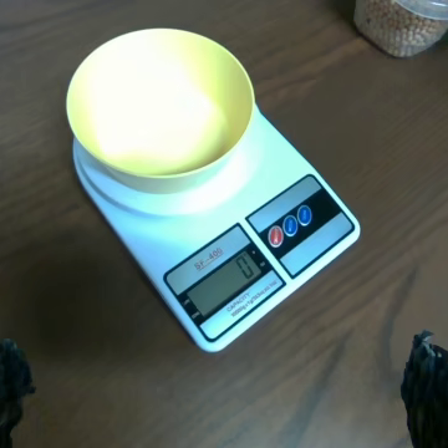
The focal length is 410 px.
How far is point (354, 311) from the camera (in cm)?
29.4
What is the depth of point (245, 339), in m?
0.280
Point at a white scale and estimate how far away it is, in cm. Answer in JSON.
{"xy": [232, 240], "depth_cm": 28.8}
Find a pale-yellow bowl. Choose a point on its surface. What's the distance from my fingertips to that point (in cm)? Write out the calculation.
Where the fingertips would meet: pixel (215, 367), depth ≈ 9.5 cm
Pale-yellow bowl: pixel (159, 93), depth ≈ 30.5 cm
Forward = object depth - fingertip depth = 30.5 - 9.5 = 21.0 cm
Right of the fingertips ≈ -4.5 cm
Down from the fingertips ≈ -13.2 cm
Straight-line distance = √(forward² + right² + down²) = √(21.0² + (-4.5)² + (-13.2)²) = 25.2 cm
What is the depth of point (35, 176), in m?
0.320
